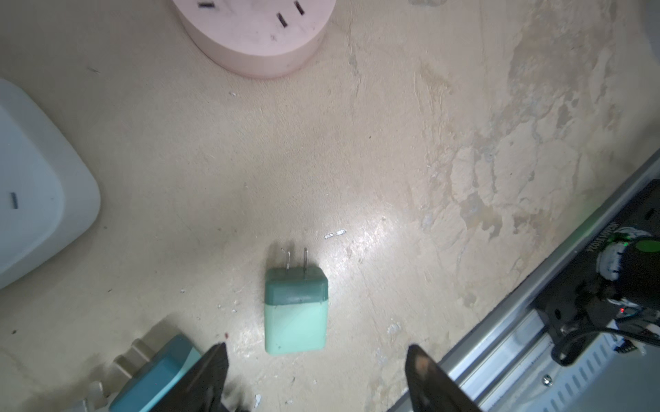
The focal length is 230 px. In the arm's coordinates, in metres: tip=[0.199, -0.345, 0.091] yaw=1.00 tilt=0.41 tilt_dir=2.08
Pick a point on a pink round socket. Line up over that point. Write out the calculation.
Pink round socket: pixel (260, 37)
Where the gripper would land: (297, 272)
Error right in the picture ≈ -0.019 m
Error up in the picture ≈ 0.130 m
Picture right, in the arm's axes = (cos(yaw), sin(yaw)) = (cos(1.00), sin(1.00)) = (0.540, 0.841)
Picture up, in the arm's axes = (-sin(yaw), cos(yaw)) = (-0.841, 0.540)
Move = error right × picture right + error up × picture up = -0.019 × (0.540, 0.841) + 0.130 × (-0.841, 0.540) = (-0.120, 0.054) m
Target = tip + move = (0.199, -0.345) + (-0.120, 0.054) = (0.079, -0.291) m
Length of the move = √((-0.120)² + 0.054²) = 0.132 m
Lined up to begin with (within 0.02 m)? 0.132 ≥ 0.02, so no
